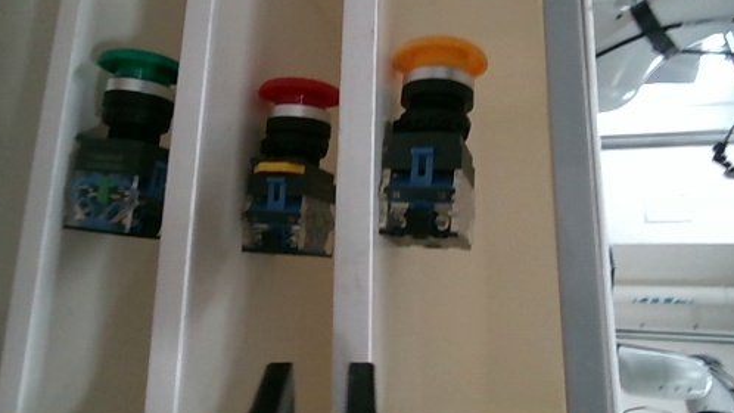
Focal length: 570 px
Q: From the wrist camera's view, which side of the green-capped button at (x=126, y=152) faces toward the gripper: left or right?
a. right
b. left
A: a
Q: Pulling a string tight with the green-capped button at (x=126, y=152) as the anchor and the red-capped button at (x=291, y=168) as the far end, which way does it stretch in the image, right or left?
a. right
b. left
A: a
